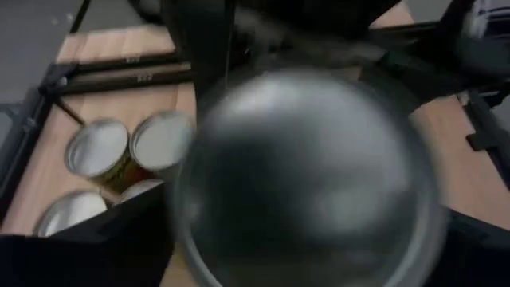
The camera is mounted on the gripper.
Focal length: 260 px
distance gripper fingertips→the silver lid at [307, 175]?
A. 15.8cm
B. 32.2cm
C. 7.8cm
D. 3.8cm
D. 3.8cm
